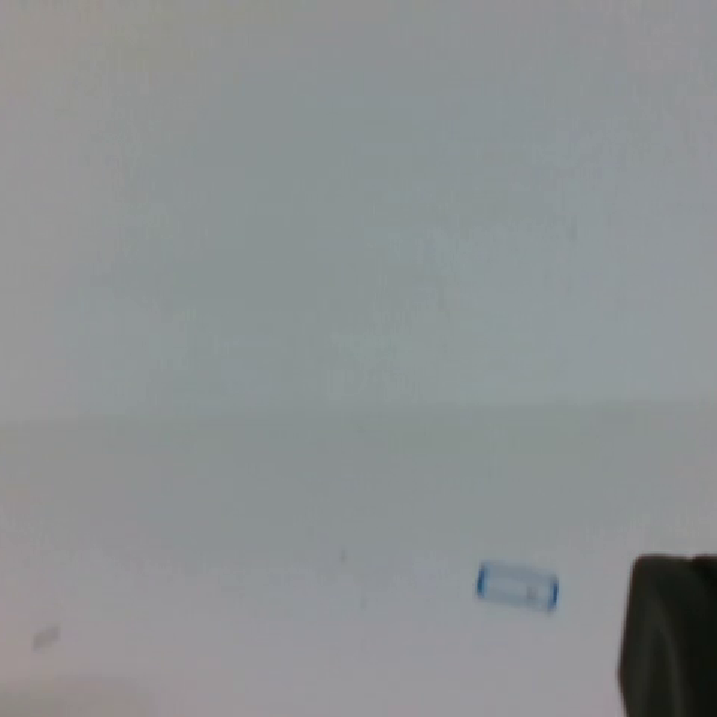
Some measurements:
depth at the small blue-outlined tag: 0.432 m
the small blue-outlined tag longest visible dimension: 0.038 m
